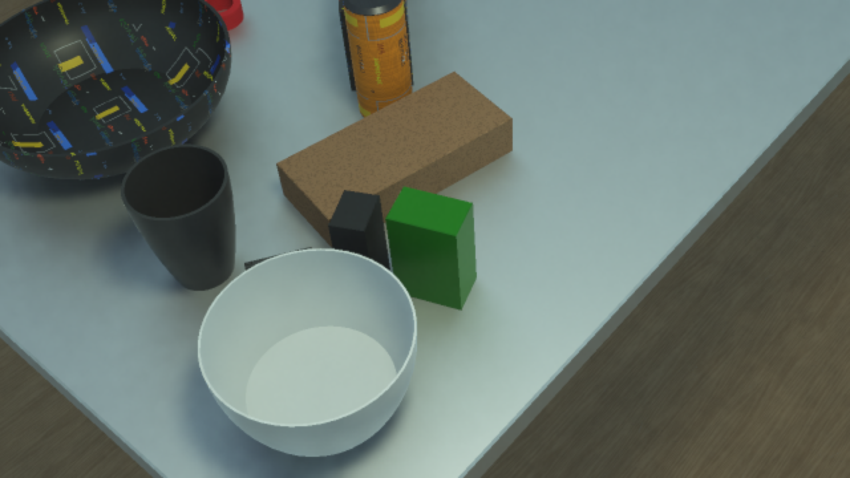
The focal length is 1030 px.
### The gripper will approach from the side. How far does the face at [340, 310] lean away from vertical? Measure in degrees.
24

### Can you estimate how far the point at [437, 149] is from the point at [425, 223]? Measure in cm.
14

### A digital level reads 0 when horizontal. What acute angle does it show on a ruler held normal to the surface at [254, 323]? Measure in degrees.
19

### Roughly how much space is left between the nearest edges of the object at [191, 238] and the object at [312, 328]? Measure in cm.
5

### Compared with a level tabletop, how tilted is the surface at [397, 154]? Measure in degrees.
0

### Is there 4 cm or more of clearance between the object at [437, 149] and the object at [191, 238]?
Yes.

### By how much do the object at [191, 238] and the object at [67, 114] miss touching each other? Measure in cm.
6

